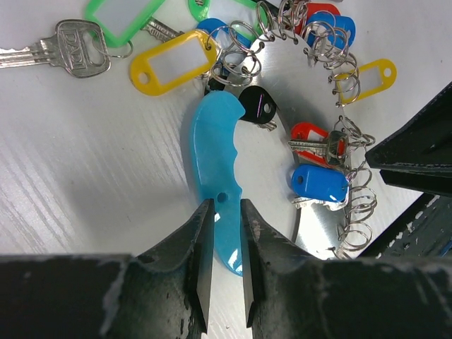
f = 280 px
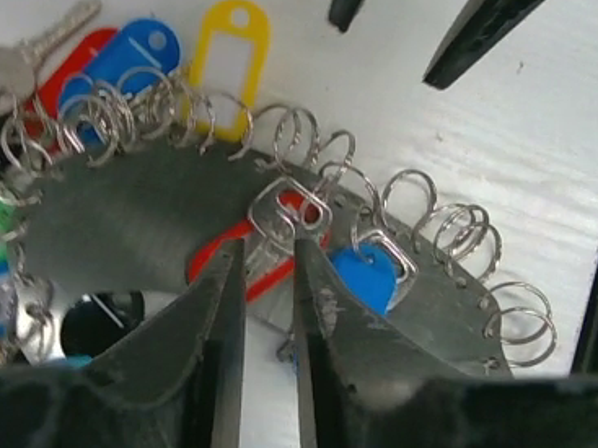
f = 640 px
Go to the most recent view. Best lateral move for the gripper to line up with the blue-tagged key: left.
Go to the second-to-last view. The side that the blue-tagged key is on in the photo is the right.
